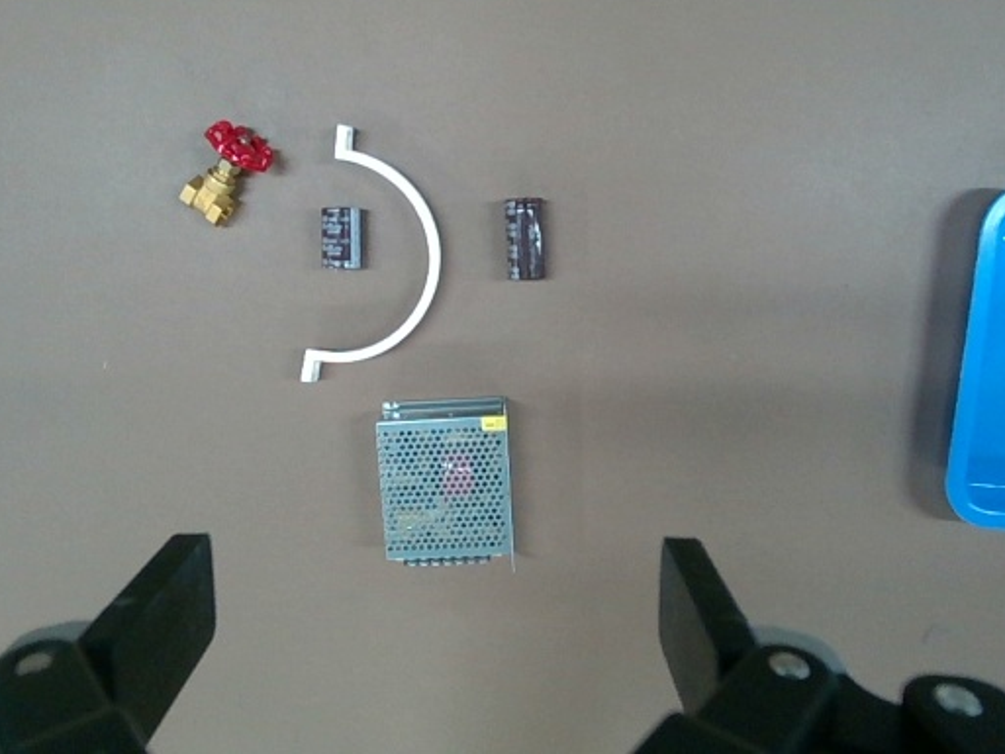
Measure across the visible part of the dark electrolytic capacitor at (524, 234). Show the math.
Physical span ≈ 6.1 cm
Edge pixels: (524, 198), (526, 278)
Span in the image = √((526 − 524)² + (278 − 198)²) = 80 px
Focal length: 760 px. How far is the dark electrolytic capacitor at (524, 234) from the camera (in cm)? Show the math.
Depth = focal length × physical span / span in the image = 760 × 6.1 / 80 = 58.0 cm
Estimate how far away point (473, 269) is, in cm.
59.8
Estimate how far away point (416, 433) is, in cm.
57.2
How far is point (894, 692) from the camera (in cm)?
62.3
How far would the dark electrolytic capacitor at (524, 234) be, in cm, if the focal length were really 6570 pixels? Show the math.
Depth = focal length × physical span / span in the image = 6570 × 6.1 / 80 = 501.0 cm
